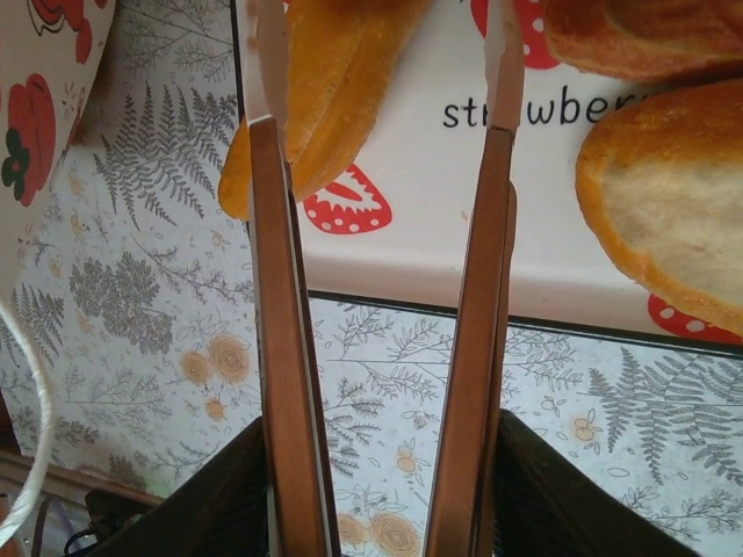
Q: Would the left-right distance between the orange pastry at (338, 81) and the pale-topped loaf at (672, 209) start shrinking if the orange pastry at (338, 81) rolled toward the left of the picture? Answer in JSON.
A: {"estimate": "no"}
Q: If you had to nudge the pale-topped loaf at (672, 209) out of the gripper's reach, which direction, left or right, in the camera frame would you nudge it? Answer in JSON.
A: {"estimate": "right"}
